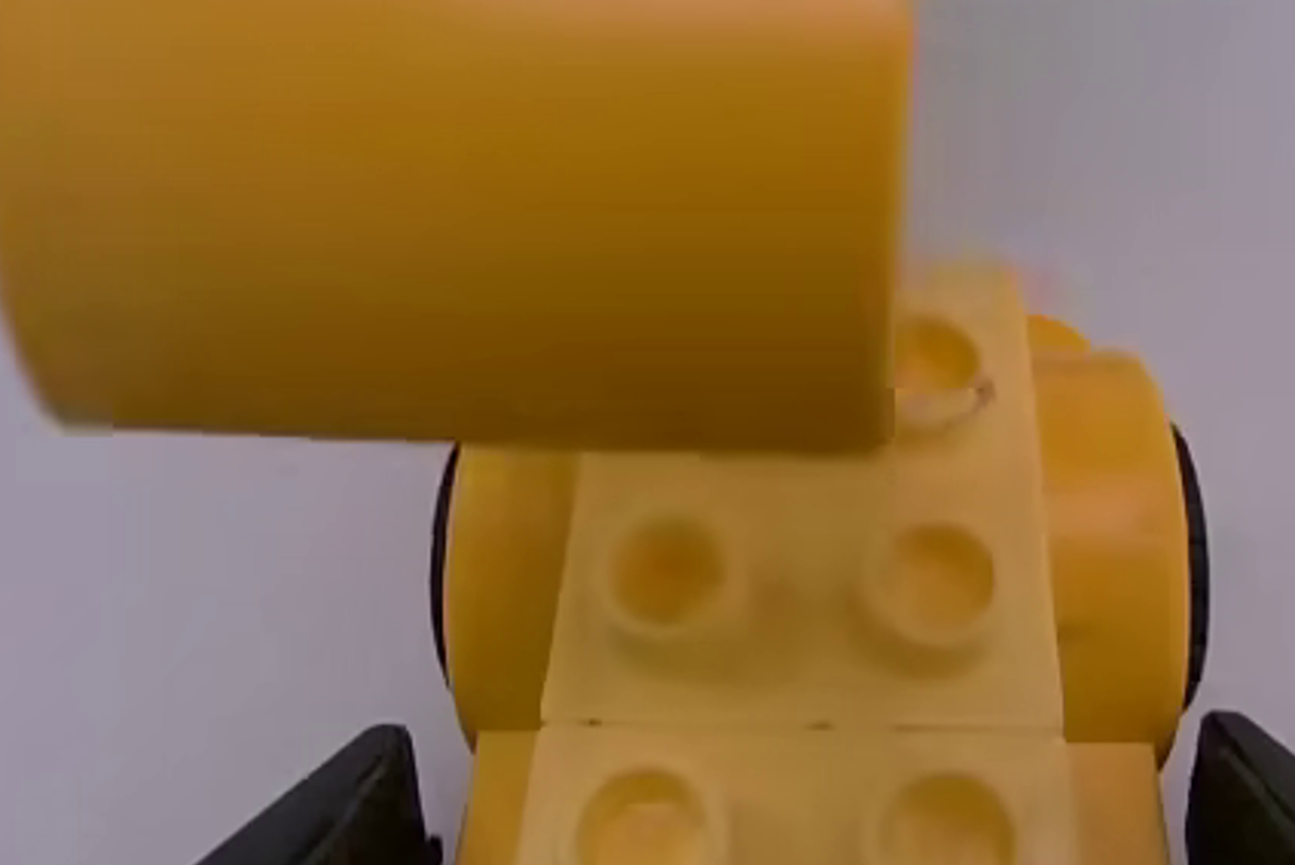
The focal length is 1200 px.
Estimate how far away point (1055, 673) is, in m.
0.066
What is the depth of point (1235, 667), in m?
0.120
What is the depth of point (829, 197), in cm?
4.2
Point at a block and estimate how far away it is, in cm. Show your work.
Position in the image: (758, 591)
Opposite edges: (578, 492), (1039, 498)
Span in pixels = √((1039 - 578)² + (498 - 492)²) = 461 px
Real span ≈ 2.8 cm
Depth = focal length · real span / span in pixels = 1200 · 2.8 / 461 = 7.3 cm
